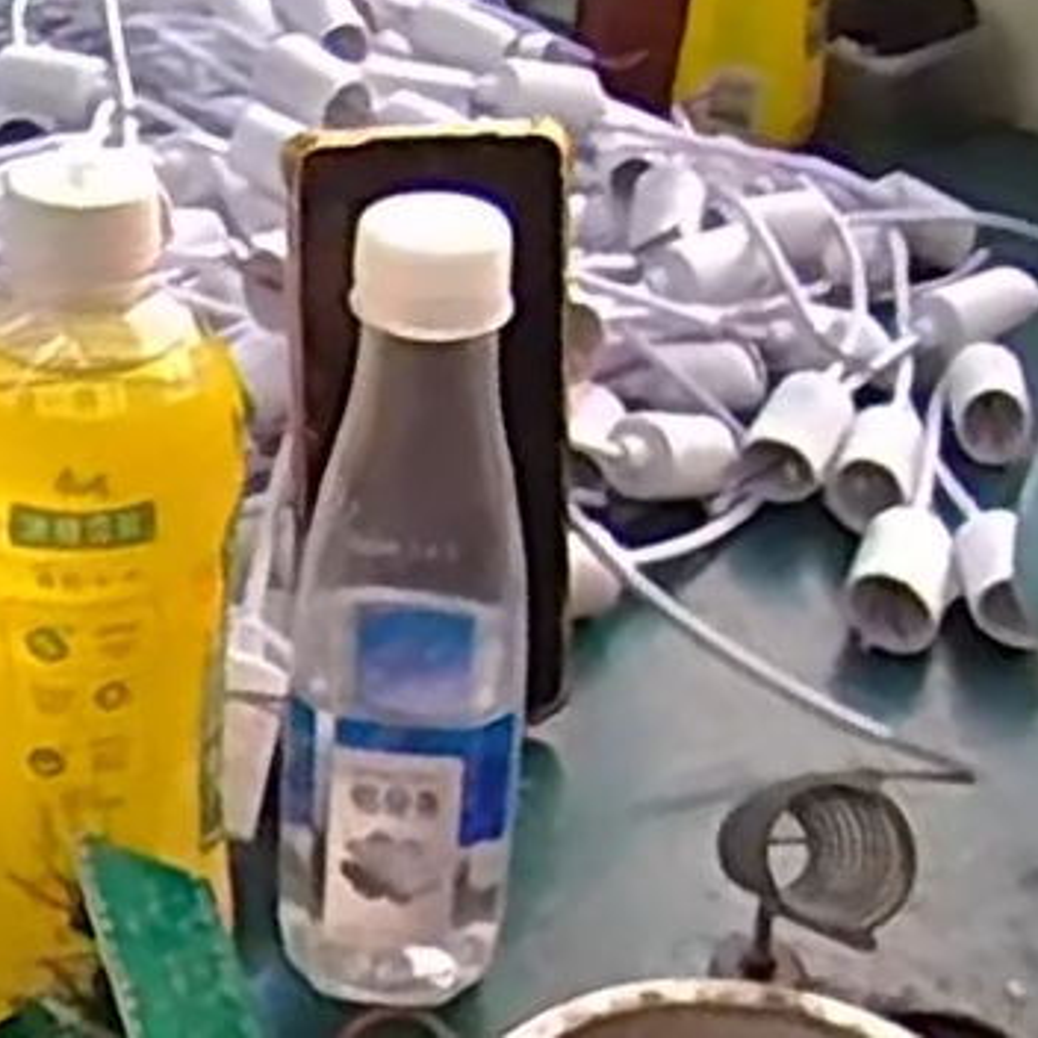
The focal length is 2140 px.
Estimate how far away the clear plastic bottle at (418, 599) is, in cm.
48.8
